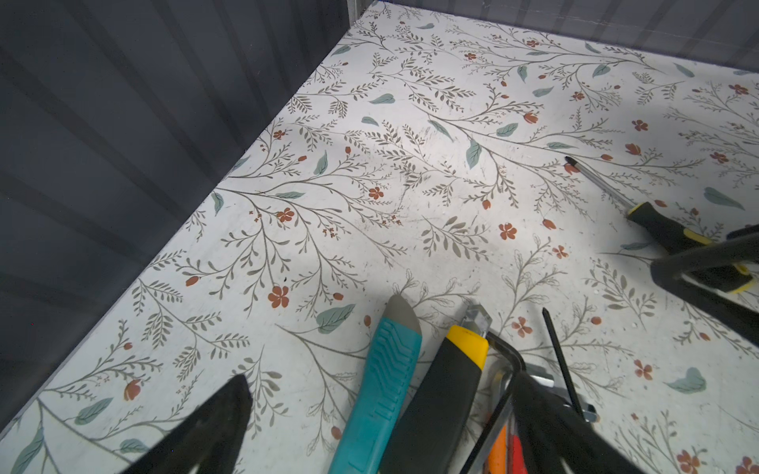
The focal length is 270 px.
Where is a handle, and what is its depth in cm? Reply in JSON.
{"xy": [396, 343], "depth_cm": 19.1}
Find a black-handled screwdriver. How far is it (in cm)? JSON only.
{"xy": [686, 237], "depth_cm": 21.3}
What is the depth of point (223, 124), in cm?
32.1
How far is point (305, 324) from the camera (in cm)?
21.4
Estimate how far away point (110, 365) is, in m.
0.204
